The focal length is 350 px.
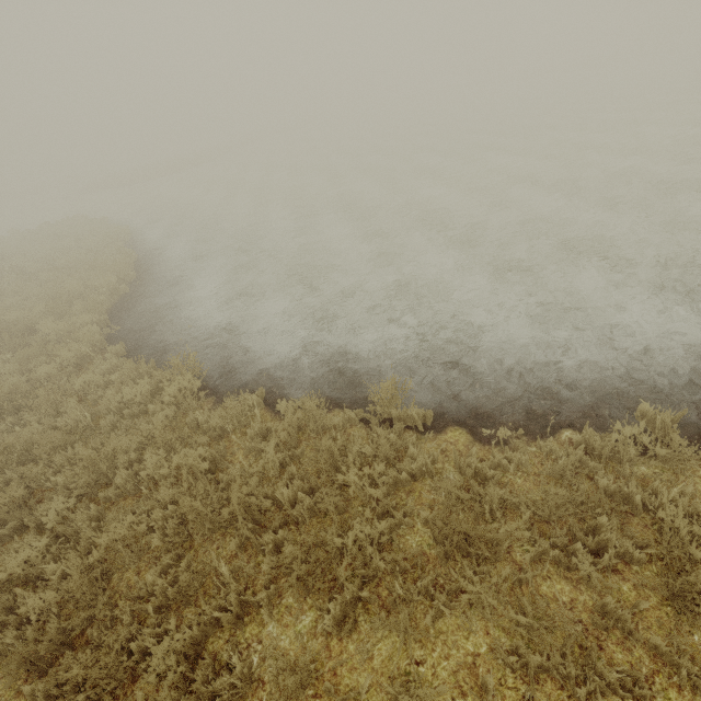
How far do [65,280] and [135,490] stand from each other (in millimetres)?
10465

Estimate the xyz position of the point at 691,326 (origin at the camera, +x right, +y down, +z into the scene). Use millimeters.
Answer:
(5692, -393, 5848)

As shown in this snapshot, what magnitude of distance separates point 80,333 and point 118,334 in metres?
0.81

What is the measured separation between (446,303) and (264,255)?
24.5 feet

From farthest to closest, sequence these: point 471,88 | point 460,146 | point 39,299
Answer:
point 471,88
point 460,146
point 39,299

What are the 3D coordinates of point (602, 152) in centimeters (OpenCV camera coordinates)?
(1122, -879, 1558)

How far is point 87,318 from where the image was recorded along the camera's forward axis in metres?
9.56

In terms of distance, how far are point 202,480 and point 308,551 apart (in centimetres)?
172

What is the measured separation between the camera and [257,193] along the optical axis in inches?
889

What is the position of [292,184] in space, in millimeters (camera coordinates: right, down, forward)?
(-3761, -10852, 22922)

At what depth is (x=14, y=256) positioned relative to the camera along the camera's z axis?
16.8 m

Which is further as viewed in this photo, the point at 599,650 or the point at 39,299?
the point at 39,299

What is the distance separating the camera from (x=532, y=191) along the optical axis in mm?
13125

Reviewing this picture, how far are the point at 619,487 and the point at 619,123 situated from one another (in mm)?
25025

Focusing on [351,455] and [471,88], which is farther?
[471,88]

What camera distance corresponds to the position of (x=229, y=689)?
9.72ft

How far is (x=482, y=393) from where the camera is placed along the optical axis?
545 cm

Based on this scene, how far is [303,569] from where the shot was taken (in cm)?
346

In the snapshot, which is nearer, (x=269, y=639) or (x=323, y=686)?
(x=323, y=686)

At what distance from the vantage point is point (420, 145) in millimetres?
27109

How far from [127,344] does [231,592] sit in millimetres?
7431

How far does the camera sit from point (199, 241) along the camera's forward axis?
1555 cm

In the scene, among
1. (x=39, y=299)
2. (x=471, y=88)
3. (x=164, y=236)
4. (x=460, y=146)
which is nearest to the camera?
(x=39, y=299)
